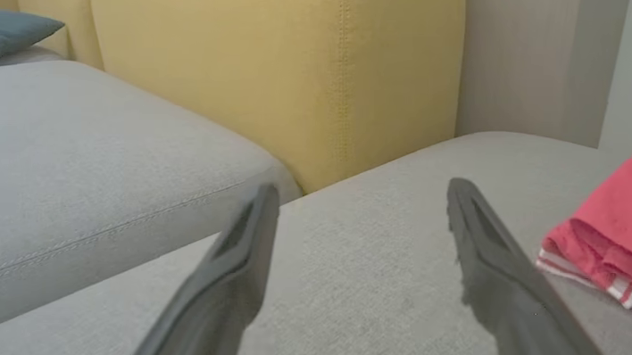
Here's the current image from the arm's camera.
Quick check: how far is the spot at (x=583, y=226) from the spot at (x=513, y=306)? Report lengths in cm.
26.0
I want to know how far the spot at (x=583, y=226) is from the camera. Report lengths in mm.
282
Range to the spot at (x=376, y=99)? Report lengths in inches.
24.4
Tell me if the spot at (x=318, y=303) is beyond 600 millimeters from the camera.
no
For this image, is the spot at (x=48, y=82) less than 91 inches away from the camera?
yes
